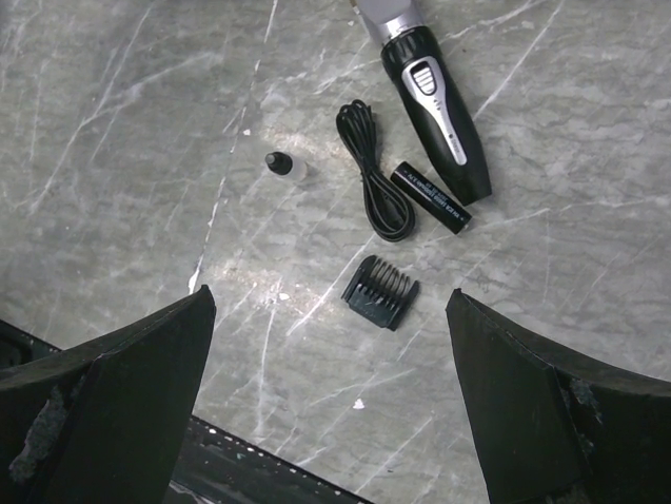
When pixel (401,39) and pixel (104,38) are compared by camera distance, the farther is pixel (104,38).
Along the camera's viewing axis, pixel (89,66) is 39.3 cm out.
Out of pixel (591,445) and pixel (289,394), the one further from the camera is pixel (289,394).
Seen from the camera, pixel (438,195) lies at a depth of 29.7 cm.
